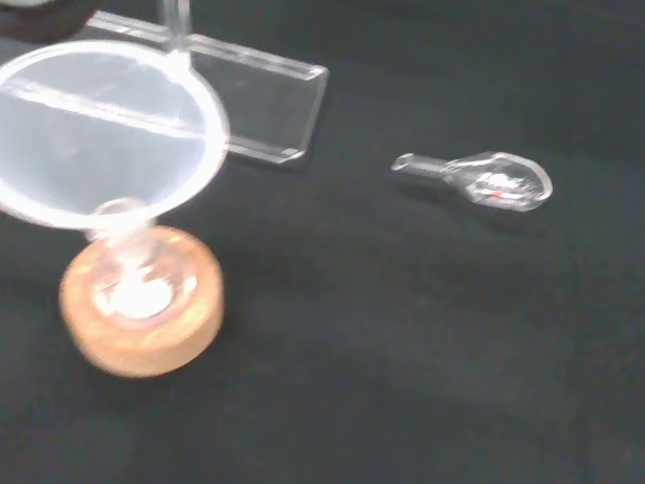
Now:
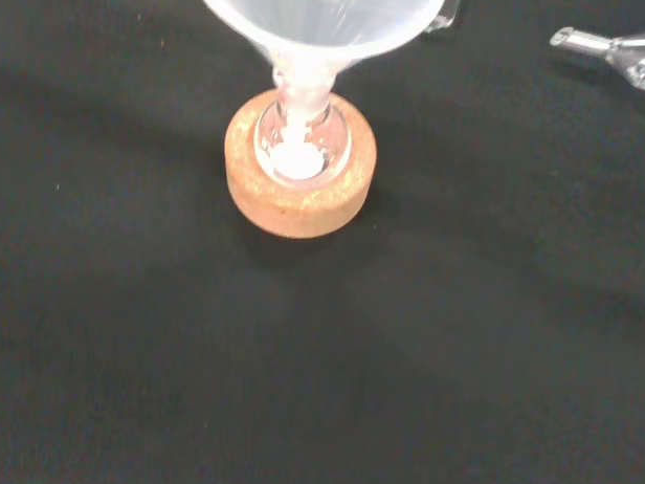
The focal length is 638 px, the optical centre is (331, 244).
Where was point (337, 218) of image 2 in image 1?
[183, 353]
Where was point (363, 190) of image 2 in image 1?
[208, 322]
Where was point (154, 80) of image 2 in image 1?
[4, 227]
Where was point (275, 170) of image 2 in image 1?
[116, 311]
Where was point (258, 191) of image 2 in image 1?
[95, 335]
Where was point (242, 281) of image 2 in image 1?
[84, 428]
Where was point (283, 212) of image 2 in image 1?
[122, 354]
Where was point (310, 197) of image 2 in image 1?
[150, 336]
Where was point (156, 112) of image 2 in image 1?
[3, 259]
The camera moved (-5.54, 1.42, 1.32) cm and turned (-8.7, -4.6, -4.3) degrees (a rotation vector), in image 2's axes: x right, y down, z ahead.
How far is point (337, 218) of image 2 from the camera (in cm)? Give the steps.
In image 1: (183, 353)
Lens distortion: small
Without the rotation = (183, 353) rotated by (8.7, 4.6, 4.3) degrees = (234, 245)
Parallax in x = 234 - 337 = -103 px
Pixels from centre = 234 - 331 = -97 px
Depth = (focal length · move right - pixels from centre · move ahead) / parallax = (638 · (-5.54) - (-97) · 1.32) / (-103) = (-3534.52 - (-128.04)) / (-103) = -3406.48 / (-103) = 33.1 cm
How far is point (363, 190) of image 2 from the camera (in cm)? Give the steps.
In image 1: (208, 322)
Lens distortion: small
Without the rotation = (208, 322) rotated by (8.7, 4.6, 4.3) degrees = (259, 217)
Parallax in x = 259 - 363 = -104 px
Pixels from centre = 259 - 331 = -72 px
Depth = (focal length · move right - pixels from centre · move ahead) / parallax = (638 · (-5.54) - (-72) · 1.32) / (-104) = (-3534.52 - (-95.04)) / (-104) = -3439.48 / (-104) = 33.1 cm
